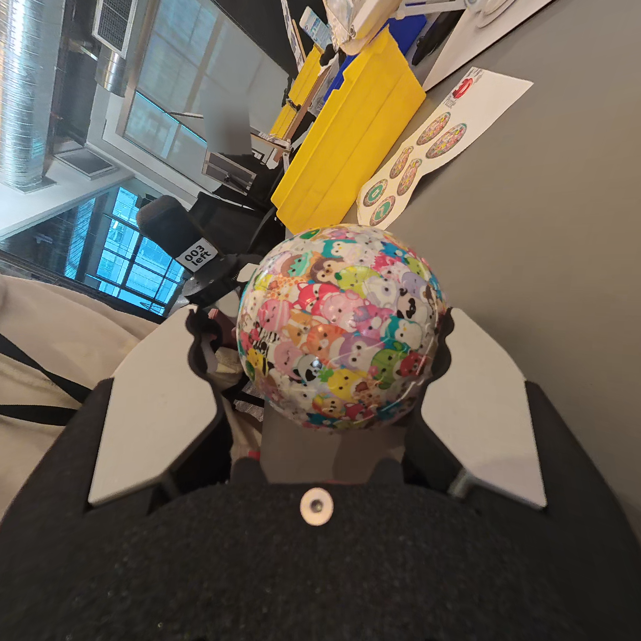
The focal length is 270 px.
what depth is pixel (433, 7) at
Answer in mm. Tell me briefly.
I'd say 366 mm.
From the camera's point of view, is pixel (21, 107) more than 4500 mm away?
no
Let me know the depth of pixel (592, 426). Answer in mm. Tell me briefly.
The camera is 112 mm from pixel (592, 426).
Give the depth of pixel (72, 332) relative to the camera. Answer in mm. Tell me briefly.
Around 327 mm.
